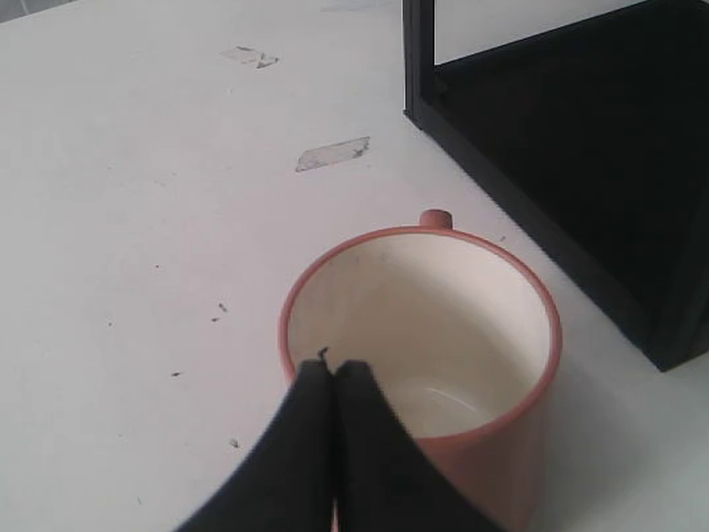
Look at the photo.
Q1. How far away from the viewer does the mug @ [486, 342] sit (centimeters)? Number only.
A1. 23.1

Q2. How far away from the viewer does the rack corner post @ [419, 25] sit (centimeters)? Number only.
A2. 38.0

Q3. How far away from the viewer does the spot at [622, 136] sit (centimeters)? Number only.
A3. 37.5

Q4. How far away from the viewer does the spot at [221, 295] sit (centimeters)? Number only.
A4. 32.7

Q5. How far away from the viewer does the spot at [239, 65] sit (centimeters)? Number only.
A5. 51.4

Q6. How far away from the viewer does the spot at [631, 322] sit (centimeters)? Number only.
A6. 28.3

